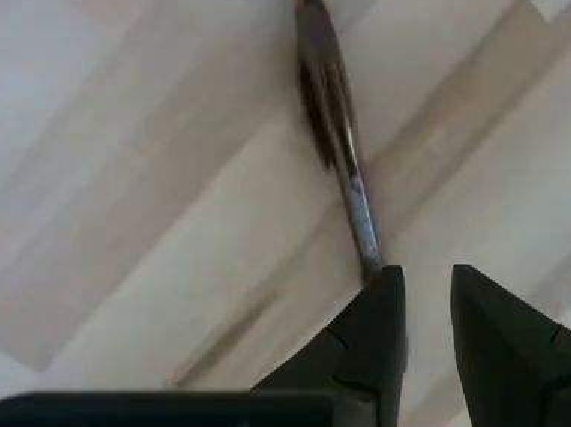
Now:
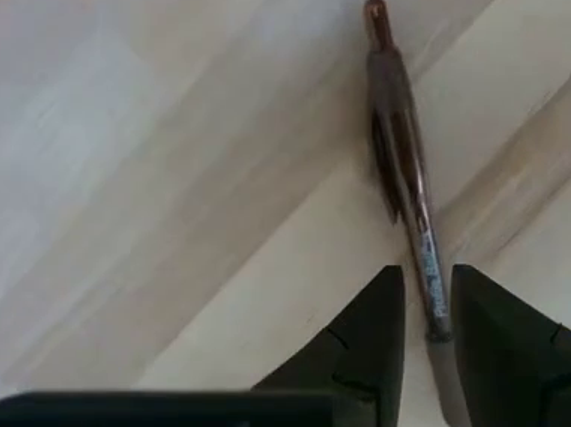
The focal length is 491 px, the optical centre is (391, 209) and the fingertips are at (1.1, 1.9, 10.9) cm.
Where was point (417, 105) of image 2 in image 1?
[344, 59]
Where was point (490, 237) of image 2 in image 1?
[416, 184]
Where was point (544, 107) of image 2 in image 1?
[467, 58]
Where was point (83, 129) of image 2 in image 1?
[20, 76]
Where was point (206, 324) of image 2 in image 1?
[152, 271]
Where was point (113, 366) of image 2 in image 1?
[61, 314]
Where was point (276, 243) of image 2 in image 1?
[216, 190]
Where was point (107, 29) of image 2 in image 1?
out of view
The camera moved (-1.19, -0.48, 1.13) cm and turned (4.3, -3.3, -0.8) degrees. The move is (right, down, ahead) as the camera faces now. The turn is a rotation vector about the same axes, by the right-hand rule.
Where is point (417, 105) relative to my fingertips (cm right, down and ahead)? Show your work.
In image 1: (344, 59)
Lens distortion: small
With the camera's turn undone = (344, 59) rotated by (-4.3, 3.3, 0.8) degrees = (375, 99)
Shift in x = 375 - 417 = -42 px
Pixels from centre = 375 - 391 = -16 px
Depth = (focal length * move right - pixels from centre * move ahead) / shift = (491 * (-1.19) - (-16) * 1.13) / (-42) = (-584.29 - (-18.08)) / (-42) = -566.21 / (-42) = 13.5 cm
Right of the camera = (x - centre x) * depth / focal length = (417 - 391) * 13.5 / 491 = 0.7 cm
Down from the camera = (y - centre y) * depth / focal length = (105 - 209) * 13.5 / 491 = -2.9 cm
Offset = (right, down, depth) - fingertips = (0.7, -2.9, 13.5) - (1.1, 1.9, 10.9) = (-0.4, -4.8, 2.6) cm
Between the fingers? no
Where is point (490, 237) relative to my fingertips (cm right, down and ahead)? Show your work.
In image 1: (416, 184)
Lens distortion: small
With the camera's turn undone = (416, 184) rotated by (-4.3, 3.3, 0.8) degrees = (445, 221)
Shift in x = 445 - 490 = -45 px
Pixels from centre = 445 - 391 = 54 px
Depth = (focal length * move right - pixels from centre * move ahead) / shift = (491 * (-1.19) - 54 * 1.13) / (-45) = (-584.29 - 61.02) / (-45) = -645.31 / (-45) = 14.3 cm
Right of the camera = (x - centre x) * depth / focal length = (490 - 391) * 14.3 / 491 = 2.9 cm
Down from the camera = (y - centre y) * depth / focal length = (237 - 209) * 14.3 / 491 = 0.8 cm
Offset = (right, down, depth) - fingertips = (2.9, 0.8, 14.3) - (1.1, 1.9, 10.9) = (1.8, -1.1, 3.4) cm
Between the fingers? no
